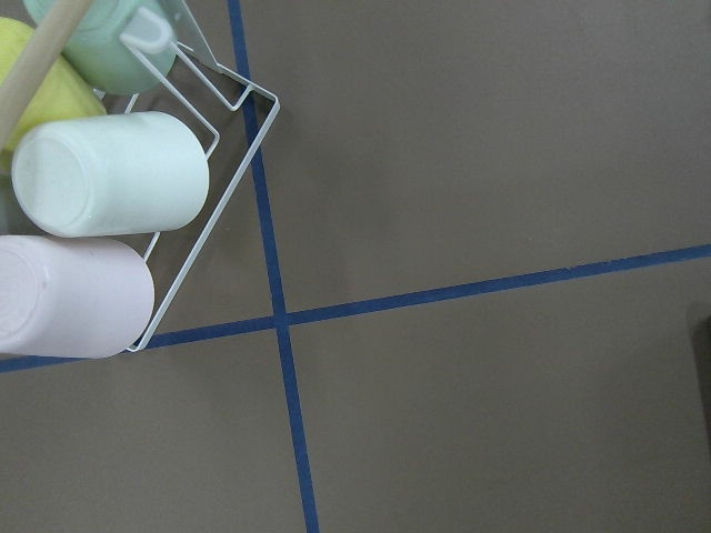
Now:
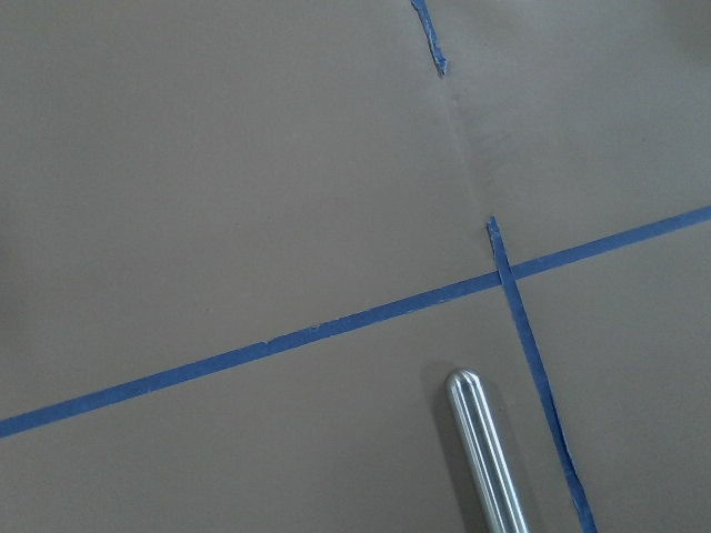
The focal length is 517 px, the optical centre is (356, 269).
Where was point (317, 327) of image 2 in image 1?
[609, 262]
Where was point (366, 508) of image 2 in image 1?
[632, 405]
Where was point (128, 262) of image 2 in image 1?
[470, 194]
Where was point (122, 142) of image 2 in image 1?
[473, 99]
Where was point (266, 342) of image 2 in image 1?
[568, 268]
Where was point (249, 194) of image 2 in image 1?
[566, 151]
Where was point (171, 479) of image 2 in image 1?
[490, 360]
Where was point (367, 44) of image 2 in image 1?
[671, 35]
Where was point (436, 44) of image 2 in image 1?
out of view
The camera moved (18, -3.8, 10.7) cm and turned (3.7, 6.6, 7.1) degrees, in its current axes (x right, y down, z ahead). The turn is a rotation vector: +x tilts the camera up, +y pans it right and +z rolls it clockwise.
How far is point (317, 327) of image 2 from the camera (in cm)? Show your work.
In image 1: (609, 262)
Lens distortion: small
With the camera's turn undone = (609, 262) rotated by (-3.7, -6.6, -7.1) degrees = (538, 269)
Disparity in x = 538 - 317 = 221 px
Pixels from centre = 538 - 356 = 182 px
Depth = (focal length * move right - pixels from centre * move ahead) / disparity = (517 * 18 - 182 * 10.7) / 221 = (9306 - 1947.4) / 221 = 7358.6 / 221 = 33.3 cm
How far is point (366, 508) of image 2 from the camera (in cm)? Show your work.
In image 1: (632, 405)
Lens distortion: small
With the camera's turn undone = (632, 405) rotated by (-3.7, -6.6, -7.1) degrees = (579, 402)
Disparity in x = 579 - 366 = 213 px
Pixels from centre = 579 - 356 = 223 px
Depth = (focal length * move right - pixels from centre * move ahead) / disparity = (517 * 18 - 223 * 10.7) / 213 = (9306 - 2386.1) / 213 = 6919.9 / 213 = 32.5 cm
